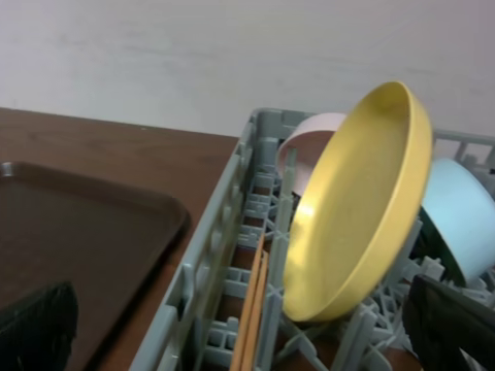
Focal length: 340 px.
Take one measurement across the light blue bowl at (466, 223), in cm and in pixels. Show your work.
Actual size ≈ 8.3 cm
Edge pixels: (421, 256), (486, 192)
Size in pixels = √((486 - 421)² + (256 - 192)²) = 91 px
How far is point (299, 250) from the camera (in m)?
0.311
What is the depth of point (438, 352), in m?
0.083
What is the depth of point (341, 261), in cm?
25.4
